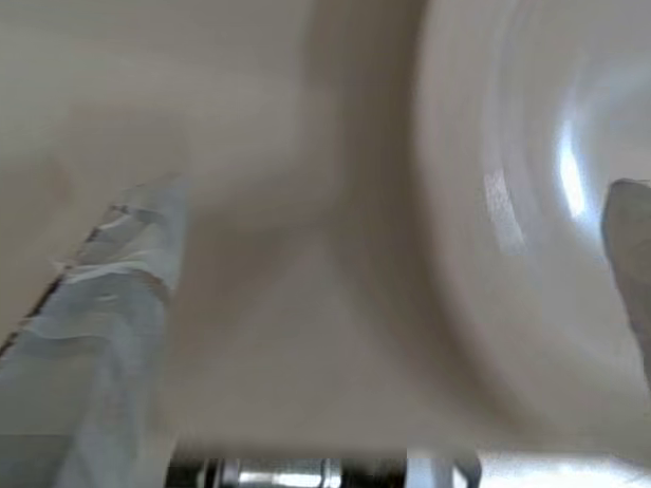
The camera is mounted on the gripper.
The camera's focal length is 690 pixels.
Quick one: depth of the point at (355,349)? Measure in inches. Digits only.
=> 6.8
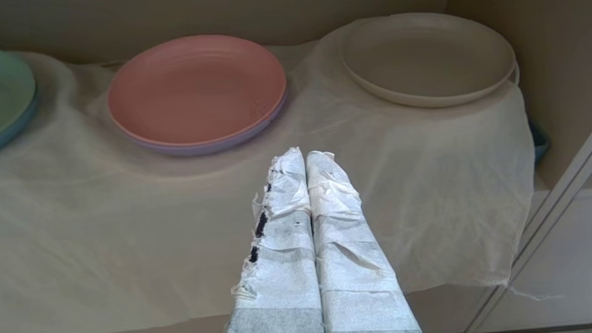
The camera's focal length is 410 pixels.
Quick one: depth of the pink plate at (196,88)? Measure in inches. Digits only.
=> 18.9
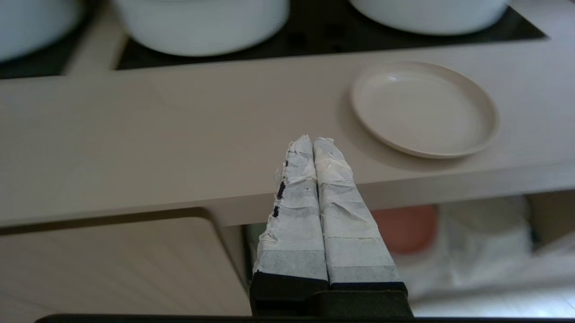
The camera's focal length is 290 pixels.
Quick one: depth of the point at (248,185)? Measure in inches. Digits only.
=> 13.7
